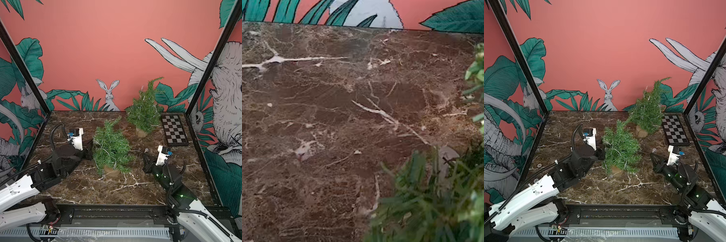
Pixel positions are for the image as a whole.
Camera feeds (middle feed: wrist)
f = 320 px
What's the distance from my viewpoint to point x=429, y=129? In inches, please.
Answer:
about 19.5 in
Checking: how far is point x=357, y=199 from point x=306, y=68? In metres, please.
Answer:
about 0.224 m
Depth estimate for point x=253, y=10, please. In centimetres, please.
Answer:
about 63.1 cm
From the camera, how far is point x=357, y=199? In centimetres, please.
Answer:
about 43.2 cm
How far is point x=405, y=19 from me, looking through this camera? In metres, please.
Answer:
about 0.655 m
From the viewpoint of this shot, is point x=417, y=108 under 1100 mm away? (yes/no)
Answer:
yes
